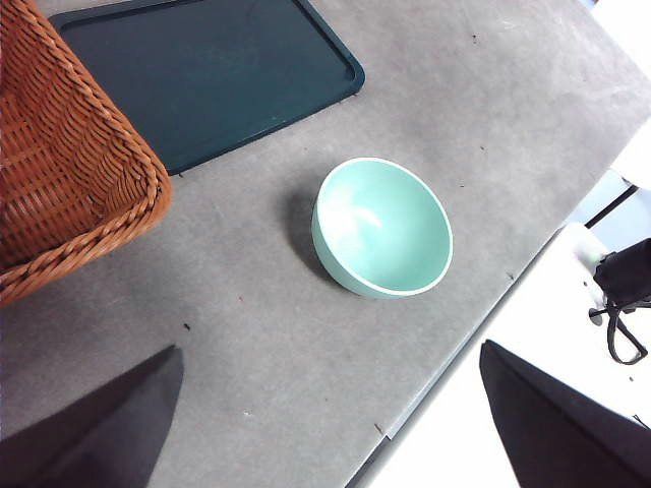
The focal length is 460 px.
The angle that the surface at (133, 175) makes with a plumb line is 27 deg.
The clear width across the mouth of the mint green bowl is 11.2 cm.
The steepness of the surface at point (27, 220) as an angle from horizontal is 1 deg.
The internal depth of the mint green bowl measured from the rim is 5.2 cm.
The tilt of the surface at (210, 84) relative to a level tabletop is 0 deg.
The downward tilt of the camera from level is 56 deg.
